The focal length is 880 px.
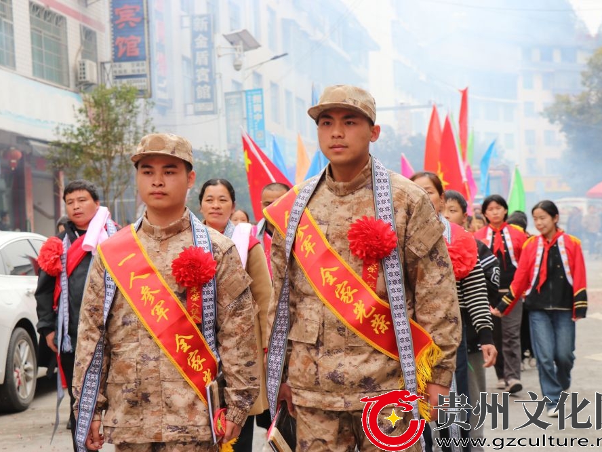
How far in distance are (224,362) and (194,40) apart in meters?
25.2

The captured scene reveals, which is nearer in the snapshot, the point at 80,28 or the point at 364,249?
the point at 364,249

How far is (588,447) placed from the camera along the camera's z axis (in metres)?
5.80

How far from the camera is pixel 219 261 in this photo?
11.2 feet

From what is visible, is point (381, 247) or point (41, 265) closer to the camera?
point (381, 247)

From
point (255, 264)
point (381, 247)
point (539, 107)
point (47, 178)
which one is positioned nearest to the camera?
point (381, 247)

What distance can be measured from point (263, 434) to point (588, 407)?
101 inches

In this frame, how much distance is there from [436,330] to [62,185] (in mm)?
17473

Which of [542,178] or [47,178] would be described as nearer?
[47,178]

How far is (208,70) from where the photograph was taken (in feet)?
89.9

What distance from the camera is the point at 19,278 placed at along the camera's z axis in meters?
7.68

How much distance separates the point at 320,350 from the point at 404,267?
440 mm

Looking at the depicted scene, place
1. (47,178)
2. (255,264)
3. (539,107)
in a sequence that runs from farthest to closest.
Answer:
(539,107) > (47,178) > (255,264)

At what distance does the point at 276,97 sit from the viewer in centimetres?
3634

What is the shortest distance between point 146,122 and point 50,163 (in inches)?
132

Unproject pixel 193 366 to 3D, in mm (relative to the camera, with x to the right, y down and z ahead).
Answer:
(-404, 526, 3311)

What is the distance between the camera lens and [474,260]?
4689 mm

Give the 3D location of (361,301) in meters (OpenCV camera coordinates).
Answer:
(0.22, 0.28, 3.24)

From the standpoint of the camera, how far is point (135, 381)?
3271mm

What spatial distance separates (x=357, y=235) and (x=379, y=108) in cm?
3672

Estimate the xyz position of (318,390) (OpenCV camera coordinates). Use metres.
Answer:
(0.06, 0.60, 3.24)

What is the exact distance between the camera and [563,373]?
7.00 meters

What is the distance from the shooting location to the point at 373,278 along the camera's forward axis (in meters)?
3.27
